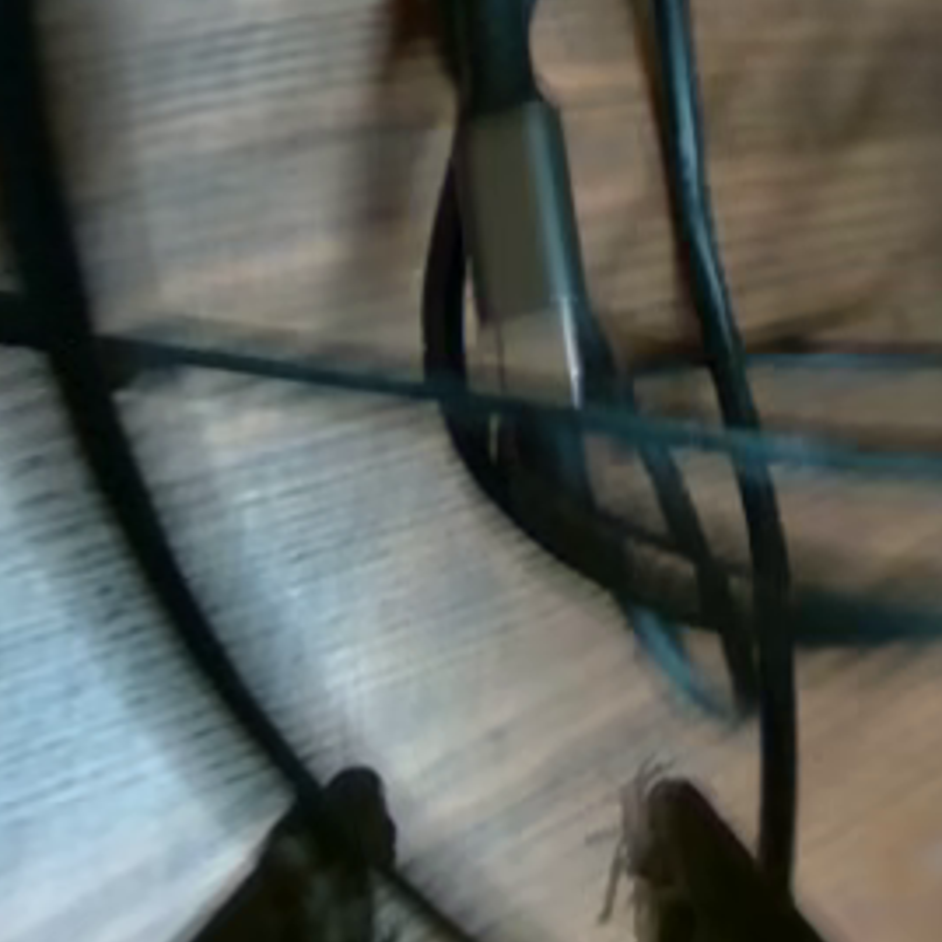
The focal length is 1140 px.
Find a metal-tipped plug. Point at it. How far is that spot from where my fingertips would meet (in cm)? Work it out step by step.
Where the fingertips would meet: at (514, 828), depth ~ 9.5 cm
Metal-tipped plug: at (516, 201), depth ~ 13.8 cm
Ahead = object depth - fingertip depth = 13.8 - 9.5 = 4.3 cm
Right of the fingertips ~ 0.0 cm
Down from the fingertips ~ -6.1 cm
Straight-line distance = sqrt(ahead**2 + right**2 + down**2) = sqrt(4.3**2 + 0.0**2 + (-6.1)**2) = 7.5 cm
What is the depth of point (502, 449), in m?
0.163
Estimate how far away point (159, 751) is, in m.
0.156
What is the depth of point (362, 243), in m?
0.143
